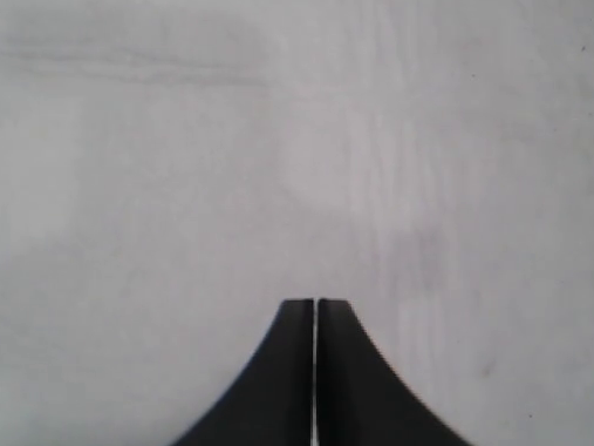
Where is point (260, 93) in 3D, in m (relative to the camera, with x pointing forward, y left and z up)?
(0.220, 0.014, 0.050)

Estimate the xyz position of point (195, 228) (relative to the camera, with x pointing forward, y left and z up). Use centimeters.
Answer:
(20.2, 3.5, -0.2)

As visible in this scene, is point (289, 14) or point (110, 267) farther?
point (289, 14)

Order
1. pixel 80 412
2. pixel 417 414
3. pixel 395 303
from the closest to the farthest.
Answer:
pixel 417 414 → pixel 80 412 → pixel 395 303

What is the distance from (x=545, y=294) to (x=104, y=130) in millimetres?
184

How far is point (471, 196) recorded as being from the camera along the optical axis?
24.0 centimetres

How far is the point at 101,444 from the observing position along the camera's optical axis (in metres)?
0.180

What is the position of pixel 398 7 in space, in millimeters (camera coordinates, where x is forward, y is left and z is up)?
(249, -45, 94)

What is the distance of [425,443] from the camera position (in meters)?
0.070

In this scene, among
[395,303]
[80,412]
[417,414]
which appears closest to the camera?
[417,414]

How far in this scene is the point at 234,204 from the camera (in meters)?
0.208

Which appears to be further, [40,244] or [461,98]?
[461,98]

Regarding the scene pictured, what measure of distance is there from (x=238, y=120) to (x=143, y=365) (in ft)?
0.300

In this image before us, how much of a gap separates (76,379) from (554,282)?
18.7cm

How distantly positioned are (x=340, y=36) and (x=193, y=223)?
3.95 inches

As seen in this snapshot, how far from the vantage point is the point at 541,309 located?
0.783ft

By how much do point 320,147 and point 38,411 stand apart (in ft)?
0.421

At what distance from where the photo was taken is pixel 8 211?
18.6cm

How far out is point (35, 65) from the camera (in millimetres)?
197

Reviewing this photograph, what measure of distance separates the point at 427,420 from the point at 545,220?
7.77 inches

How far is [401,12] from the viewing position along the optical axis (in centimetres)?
24.9

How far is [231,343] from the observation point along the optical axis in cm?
19.8

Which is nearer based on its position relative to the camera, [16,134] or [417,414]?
[417,414]
